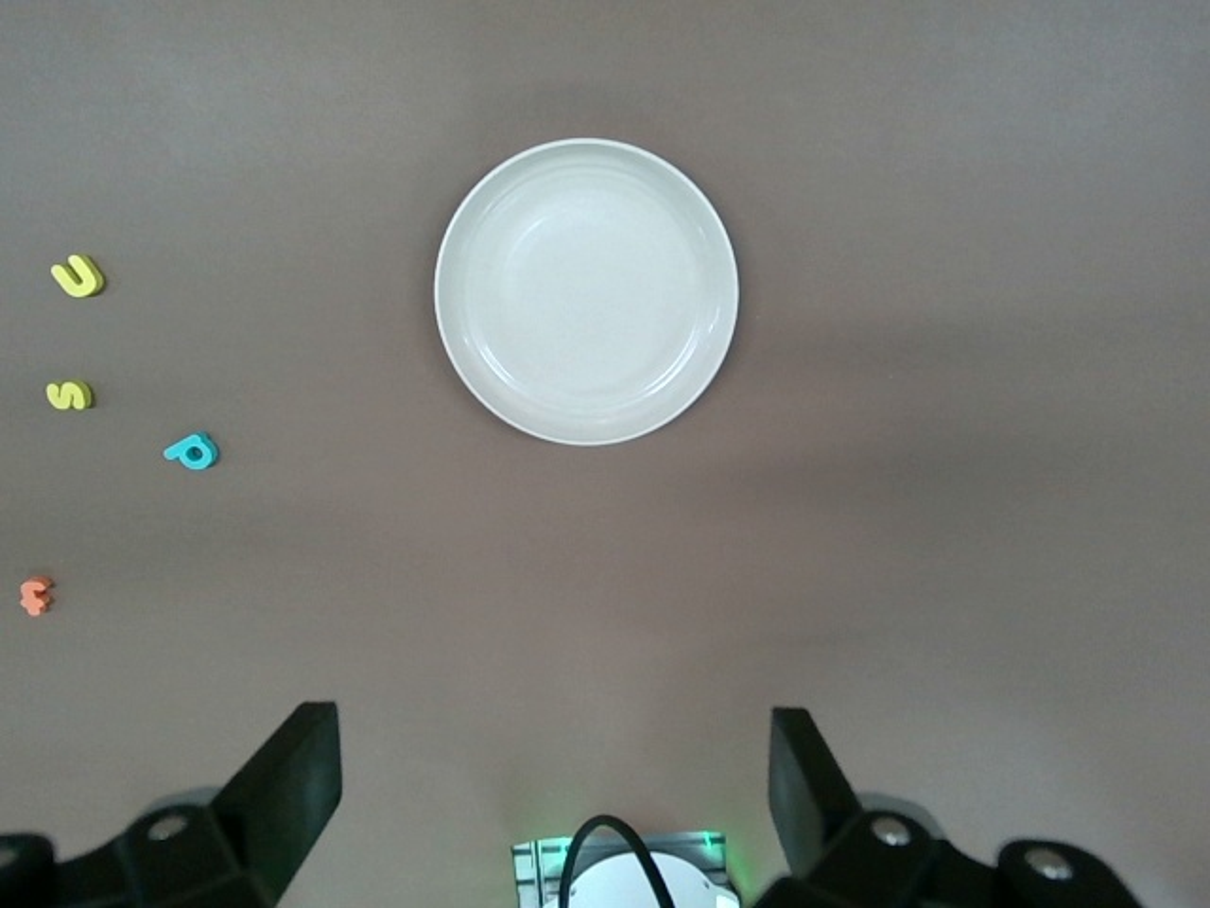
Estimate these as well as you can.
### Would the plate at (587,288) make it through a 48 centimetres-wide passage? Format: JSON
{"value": true}

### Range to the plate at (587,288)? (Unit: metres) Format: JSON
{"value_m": 0.496}

